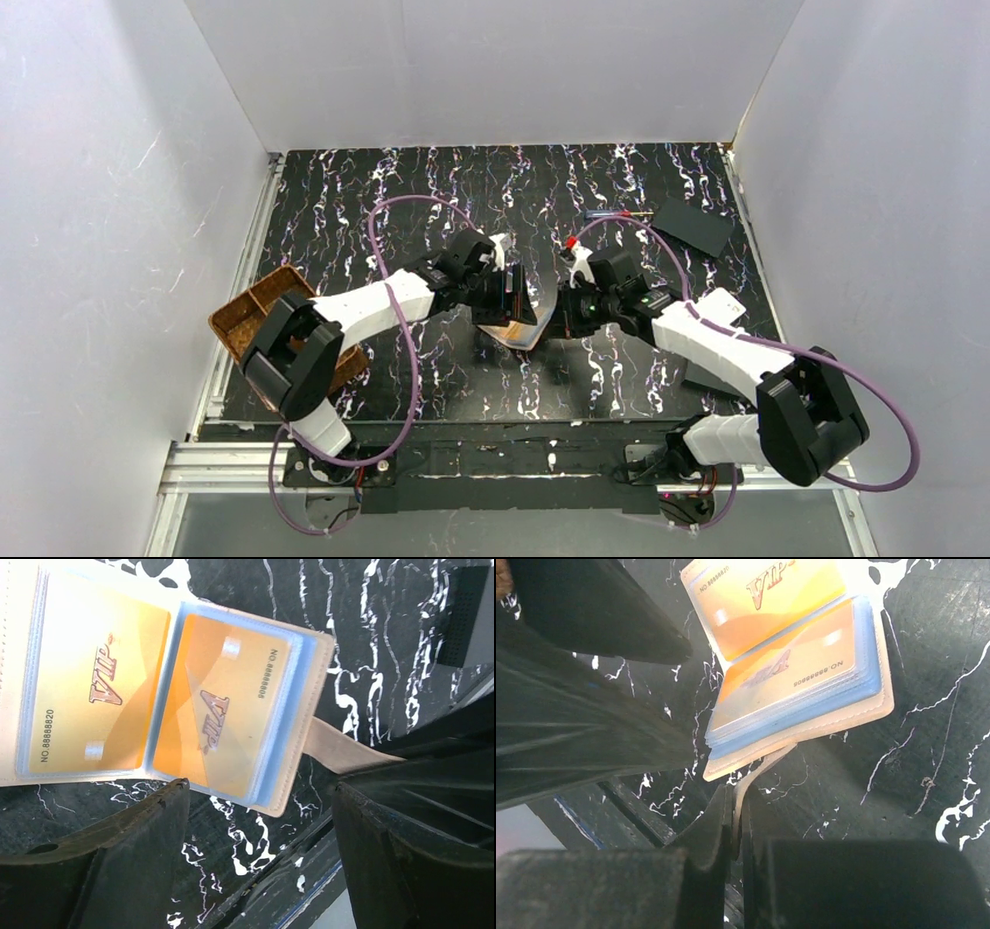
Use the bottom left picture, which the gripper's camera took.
Operator: Which way is the card holder located at (2,713) from the gripper, left or right?
Robot: Left.
Operator: How far in front of the tool tip does the card holder located at (2,713) sit along the tool axis, ignoring sideways offset? Roughly is fine.
Robot: Around 15 mm.
